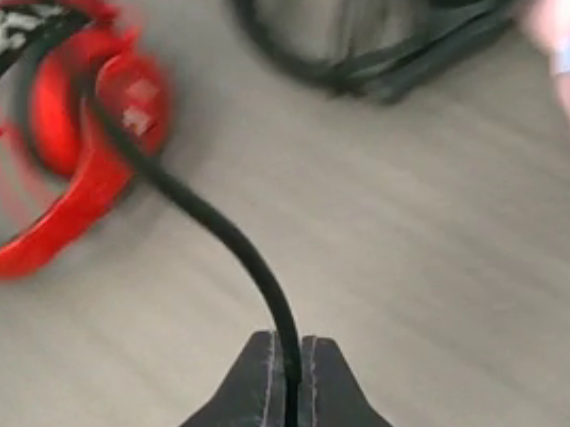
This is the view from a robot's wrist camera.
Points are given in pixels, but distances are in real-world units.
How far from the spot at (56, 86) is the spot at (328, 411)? Roughly 38.3 centimeters in a straight line.
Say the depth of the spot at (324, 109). Roughly 48.1 centimeters from the viewpoint.
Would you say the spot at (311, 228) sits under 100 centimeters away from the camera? Yes
